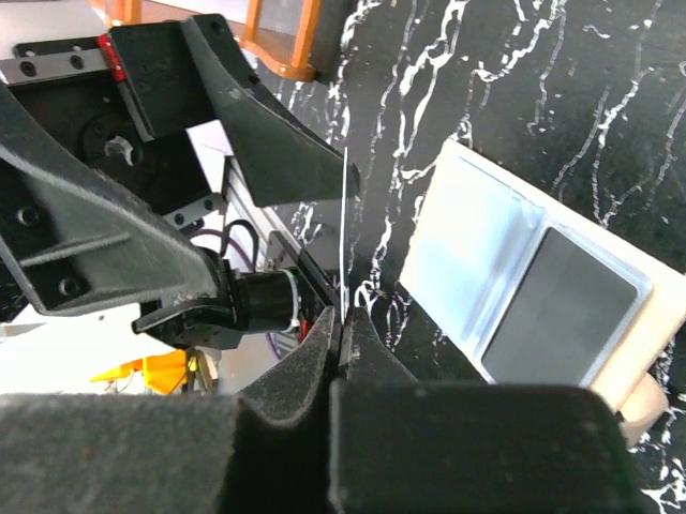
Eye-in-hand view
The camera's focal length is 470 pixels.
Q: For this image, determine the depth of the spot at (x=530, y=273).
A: About 22.0 cm
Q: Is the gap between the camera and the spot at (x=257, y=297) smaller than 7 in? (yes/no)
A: No
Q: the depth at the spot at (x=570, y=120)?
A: About 20.9 cm
